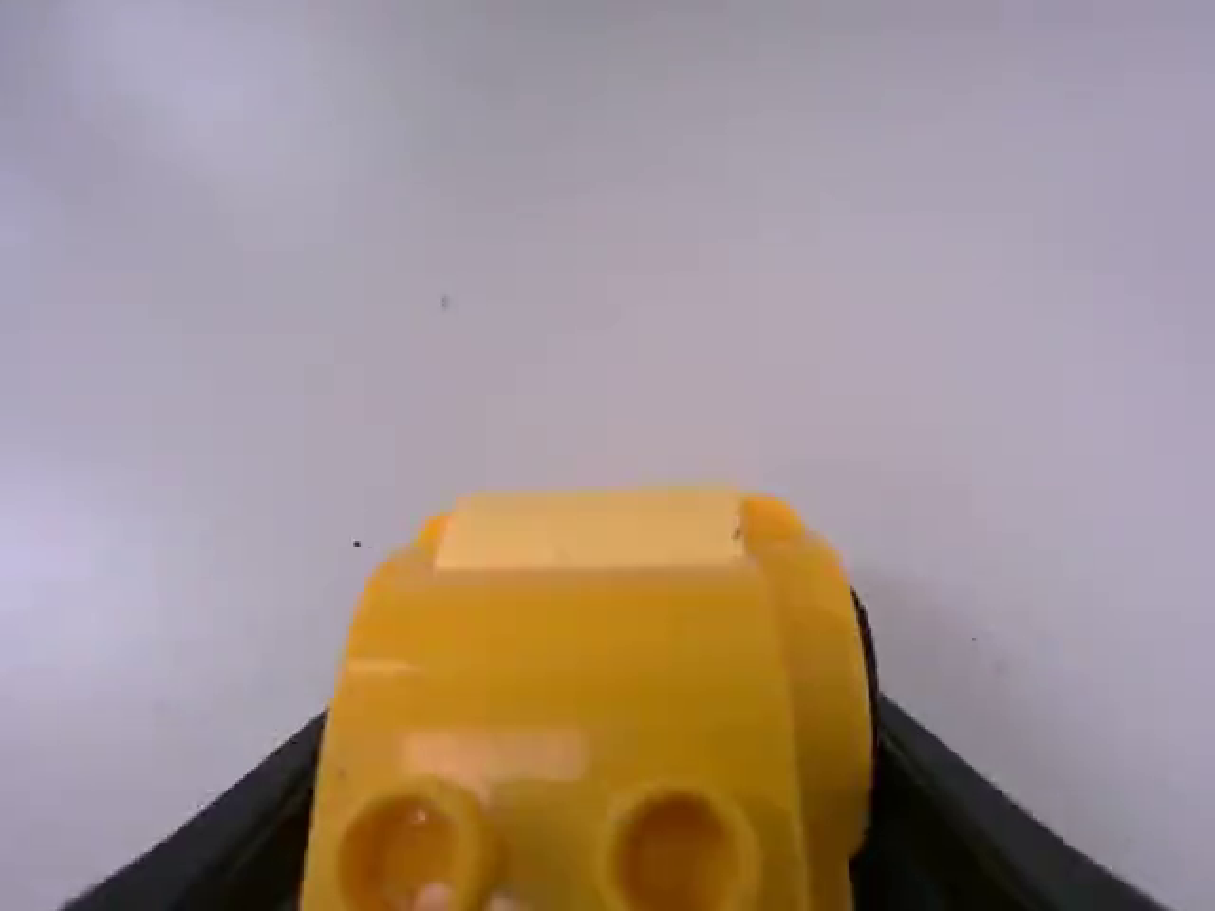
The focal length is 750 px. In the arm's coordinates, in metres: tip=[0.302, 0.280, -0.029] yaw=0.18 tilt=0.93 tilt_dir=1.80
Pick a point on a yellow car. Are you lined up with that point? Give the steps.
Yellow car: at (570, 663)
Going straight down, the gripper lands at: (615, 737)
Error right in the picture ≈ -0.002 m
Error up in the picture ≈ 0.001 m
Picture right, in the arm's axes = (cos(yaw), sin(yaw)) = (cos(0.18), sin(0.18)) = (0.984, 0.179)
Picture up, in the arm's axes = (-sin(yaw), cos(yaw)) = (-0.179, 0.984)
Move = error right · picture right + error up · picture up = -0.002 · (0.984, 0.179) + 0.001 · (-0.179, 0.984) = (-0.002, 0.001) m
Goal = tip + move = (0.302, 0.280) + (-0.002, 0.001) = (0.300, 0.281) m
Distance to move = √((-0.002)² + 0.001²) = 0.002 m
Lined up (within 0.02 m)? 0.002 < 0.02, so yes
